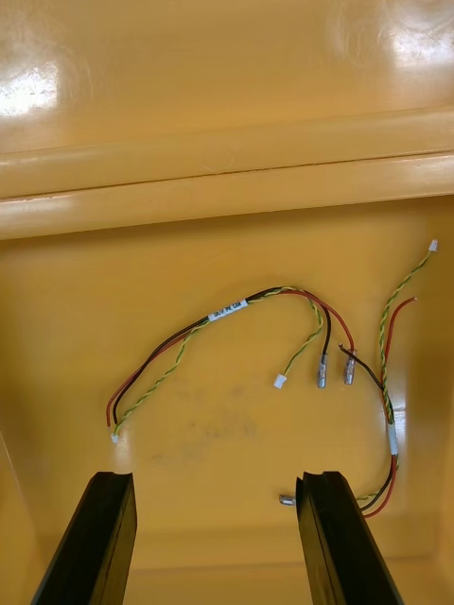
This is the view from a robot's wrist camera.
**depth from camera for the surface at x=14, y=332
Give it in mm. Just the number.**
227

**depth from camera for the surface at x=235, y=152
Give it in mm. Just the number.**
135

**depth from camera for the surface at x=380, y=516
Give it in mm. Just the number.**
268

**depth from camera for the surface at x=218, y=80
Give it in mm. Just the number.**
183

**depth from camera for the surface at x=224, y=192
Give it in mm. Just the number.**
138

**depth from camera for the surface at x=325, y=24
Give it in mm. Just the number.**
175

